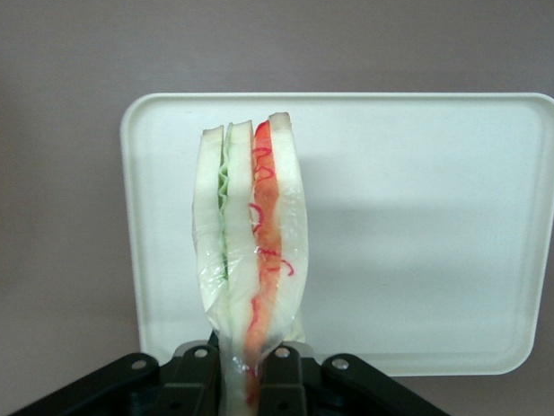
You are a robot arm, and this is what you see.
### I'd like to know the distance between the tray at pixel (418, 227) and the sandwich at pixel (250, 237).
~0.233 m.

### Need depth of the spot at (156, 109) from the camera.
~0.300 m.

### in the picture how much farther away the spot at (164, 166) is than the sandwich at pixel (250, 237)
~0.174 m.

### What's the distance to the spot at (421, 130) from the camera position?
~0.305 m.

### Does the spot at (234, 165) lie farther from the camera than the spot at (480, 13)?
Nope.

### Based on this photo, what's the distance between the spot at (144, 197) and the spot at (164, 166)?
~0.034 m.

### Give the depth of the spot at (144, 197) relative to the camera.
~0.313 m.

